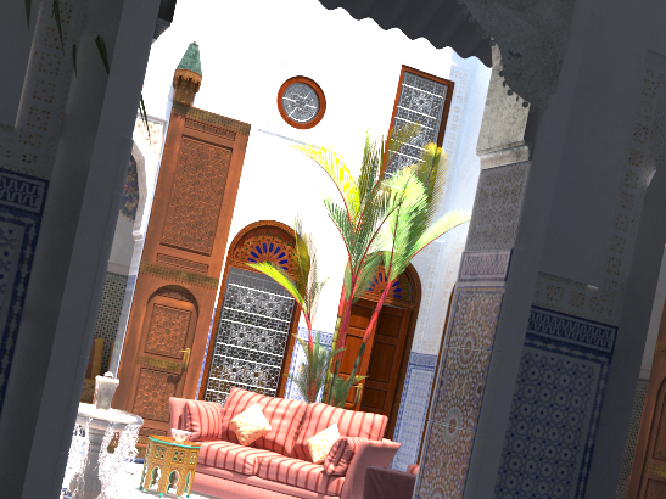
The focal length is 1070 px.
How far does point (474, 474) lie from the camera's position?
9.44 ft

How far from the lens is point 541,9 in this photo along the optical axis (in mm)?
3008

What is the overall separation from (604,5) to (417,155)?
7523 mm

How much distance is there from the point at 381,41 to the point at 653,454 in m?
4.06

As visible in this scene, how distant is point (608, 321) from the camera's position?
3.41m

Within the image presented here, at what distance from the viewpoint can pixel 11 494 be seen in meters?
2.70

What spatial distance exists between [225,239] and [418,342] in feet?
5.74

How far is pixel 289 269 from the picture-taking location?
26.1 ft

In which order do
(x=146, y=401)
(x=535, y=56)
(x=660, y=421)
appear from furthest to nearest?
(x=146, y=401)
(x=660, y=421)
(x=535, y=56)

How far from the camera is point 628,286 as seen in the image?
11.3 ft

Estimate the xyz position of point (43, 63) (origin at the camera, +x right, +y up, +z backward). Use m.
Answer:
(-0.73, 0.46, -2.77)

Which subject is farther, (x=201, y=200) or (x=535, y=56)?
(x=201, y=200)

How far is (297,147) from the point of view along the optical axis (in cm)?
730

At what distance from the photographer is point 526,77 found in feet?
9.79

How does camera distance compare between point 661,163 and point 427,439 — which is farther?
point 661,163

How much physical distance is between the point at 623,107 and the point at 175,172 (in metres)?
4.58

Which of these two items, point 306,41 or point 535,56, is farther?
point 306,41

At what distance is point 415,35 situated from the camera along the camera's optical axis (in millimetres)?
3971

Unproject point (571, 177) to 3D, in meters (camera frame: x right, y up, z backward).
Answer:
(0.75, 0.22, -3.36)

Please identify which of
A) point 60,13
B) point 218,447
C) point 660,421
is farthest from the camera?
point 218,447

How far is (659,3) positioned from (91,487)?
3171mm

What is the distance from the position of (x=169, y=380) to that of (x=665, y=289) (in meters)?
4.51

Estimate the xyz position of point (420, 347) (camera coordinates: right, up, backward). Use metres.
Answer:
(0.69, -0.77, -8.30)
